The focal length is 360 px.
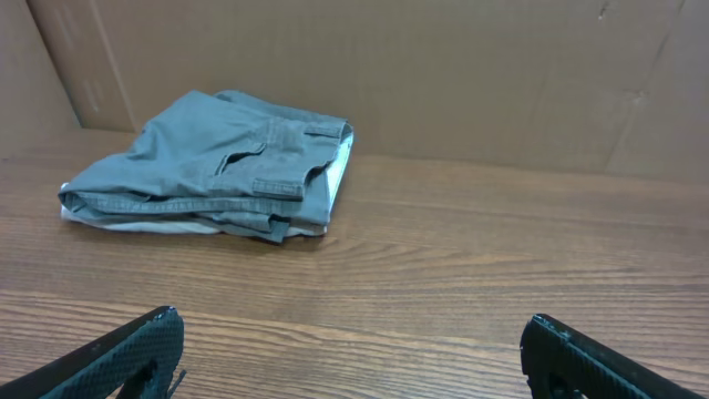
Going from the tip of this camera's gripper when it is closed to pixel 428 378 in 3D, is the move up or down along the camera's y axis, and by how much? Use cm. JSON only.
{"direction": "down", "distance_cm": 9.9}

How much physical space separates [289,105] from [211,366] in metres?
0.424

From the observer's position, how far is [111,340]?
0.071 m

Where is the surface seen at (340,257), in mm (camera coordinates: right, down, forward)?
(-16, 60, 381)

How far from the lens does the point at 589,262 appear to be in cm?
39.7

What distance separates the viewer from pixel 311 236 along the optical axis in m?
0.411

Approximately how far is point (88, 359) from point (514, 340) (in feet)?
1.021

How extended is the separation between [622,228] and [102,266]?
0.602 metres

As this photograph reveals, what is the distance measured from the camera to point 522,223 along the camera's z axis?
0.458 metres

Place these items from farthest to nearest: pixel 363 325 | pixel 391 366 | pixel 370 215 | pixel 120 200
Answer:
pixel 370 215, pixel 120 200, pixel 363 325, pixel 391 366

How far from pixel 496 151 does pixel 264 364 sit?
0.487m

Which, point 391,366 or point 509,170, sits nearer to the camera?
point 391,366

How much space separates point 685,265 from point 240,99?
2.013 ft

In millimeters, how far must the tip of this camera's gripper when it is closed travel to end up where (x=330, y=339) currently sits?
213

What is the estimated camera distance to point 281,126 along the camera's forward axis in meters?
0.476

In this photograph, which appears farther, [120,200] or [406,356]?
[120,200]

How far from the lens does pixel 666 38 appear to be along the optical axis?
487 millimetres

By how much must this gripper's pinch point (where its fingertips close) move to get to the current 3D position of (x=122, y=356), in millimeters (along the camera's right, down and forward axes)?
(-46, -3, -24)

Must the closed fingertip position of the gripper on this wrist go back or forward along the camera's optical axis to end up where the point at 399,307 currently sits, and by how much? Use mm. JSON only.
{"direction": "forward", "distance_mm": 230}

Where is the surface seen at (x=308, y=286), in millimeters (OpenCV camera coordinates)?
(-45, 82, 343)

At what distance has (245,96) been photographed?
0.561m

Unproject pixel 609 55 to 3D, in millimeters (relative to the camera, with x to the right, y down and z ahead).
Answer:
(358, -205, 503)

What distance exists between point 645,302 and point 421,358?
24.3 cm

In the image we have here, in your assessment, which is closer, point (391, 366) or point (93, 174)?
point (391, 366)

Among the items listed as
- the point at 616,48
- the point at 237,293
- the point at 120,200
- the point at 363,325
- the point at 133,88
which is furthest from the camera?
the point at 133,88

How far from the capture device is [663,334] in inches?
12.43

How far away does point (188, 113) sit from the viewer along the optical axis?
0.487 metres
